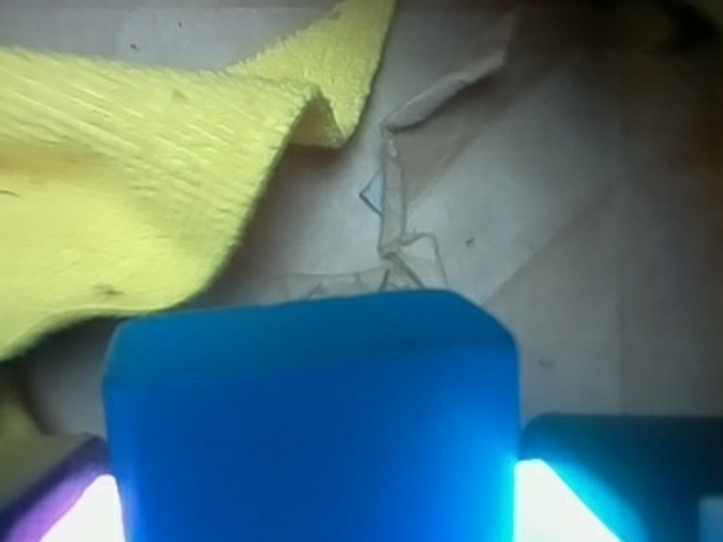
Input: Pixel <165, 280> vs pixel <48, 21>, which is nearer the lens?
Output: Pixel <165, 280>
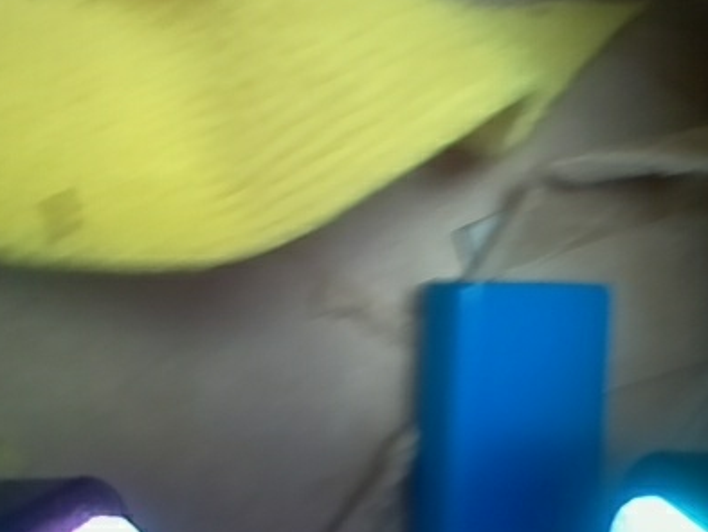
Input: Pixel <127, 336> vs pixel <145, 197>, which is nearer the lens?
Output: Pixel <145, 197>
